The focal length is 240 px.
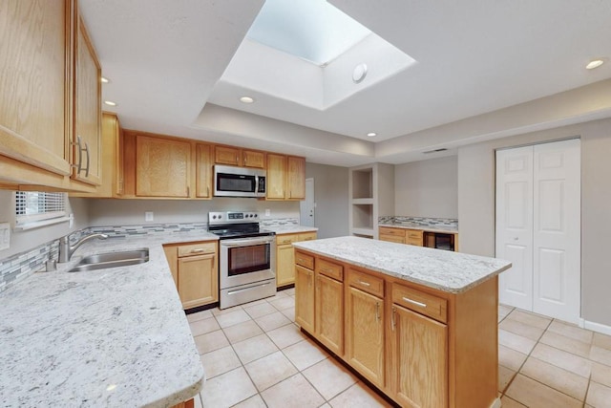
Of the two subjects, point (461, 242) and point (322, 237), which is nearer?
point (461, 242)

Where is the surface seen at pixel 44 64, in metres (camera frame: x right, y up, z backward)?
(-0.78, 0.42, -0.72)

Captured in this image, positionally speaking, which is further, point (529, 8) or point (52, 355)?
point (529, 8)

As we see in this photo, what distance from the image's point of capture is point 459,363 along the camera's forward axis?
4.08ft

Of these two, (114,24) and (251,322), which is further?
(251,322)

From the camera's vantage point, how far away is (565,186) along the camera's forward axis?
103 inches

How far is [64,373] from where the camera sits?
601 millimetres

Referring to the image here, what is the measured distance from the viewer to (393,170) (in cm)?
495

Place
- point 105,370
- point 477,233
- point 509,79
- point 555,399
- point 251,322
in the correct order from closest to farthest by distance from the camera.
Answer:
point 105,370
point 555,399
point 509,79
point 251,322
point 477,233

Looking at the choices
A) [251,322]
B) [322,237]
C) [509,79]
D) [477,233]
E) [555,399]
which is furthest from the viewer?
[322,237]

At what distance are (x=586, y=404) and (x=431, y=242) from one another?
2576 mm

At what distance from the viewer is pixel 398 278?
1450 millimetres

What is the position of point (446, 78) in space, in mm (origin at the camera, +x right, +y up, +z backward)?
(1185, 1053, -2033)

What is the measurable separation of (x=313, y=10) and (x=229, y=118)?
1.34 metres

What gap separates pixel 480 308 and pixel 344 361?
1107 mm

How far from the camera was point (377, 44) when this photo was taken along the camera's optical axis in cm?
207

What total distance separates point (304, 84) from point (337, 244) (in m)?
1.70

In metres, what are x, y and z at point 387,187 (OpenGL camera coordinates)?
(1.62, 0.32, -4.81)

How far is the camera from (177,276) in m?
2.71

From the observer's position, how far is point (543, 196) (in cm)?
277

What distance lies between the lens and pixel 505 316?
278cm

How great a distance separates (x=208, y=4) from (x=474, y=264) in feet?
6.81

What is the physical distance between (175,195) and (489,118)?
3881 mm
